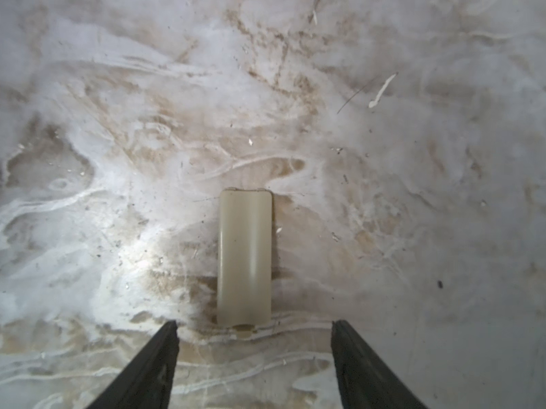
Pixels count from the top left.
In camera coordinates, pixel <135, 305> has a depth of 103 mm.
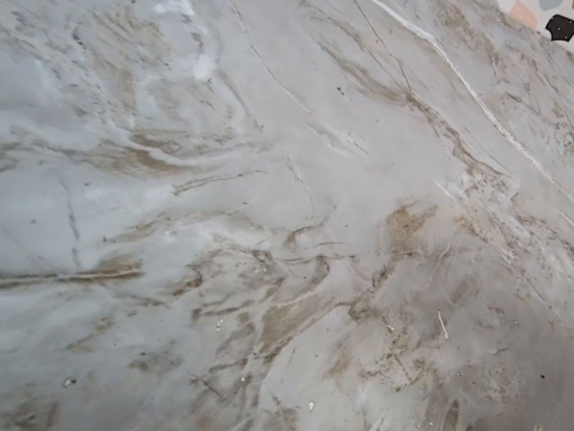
In camera coordinates, pixel <428, 38> has a depth of 477 mm.
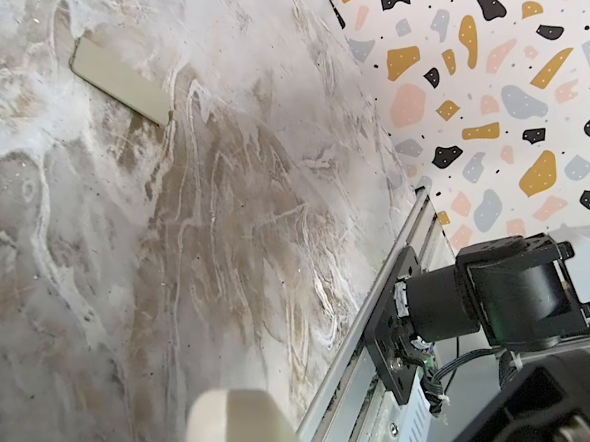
In camera coordinates, pixel <330, 325> has a depth of 358 mm.
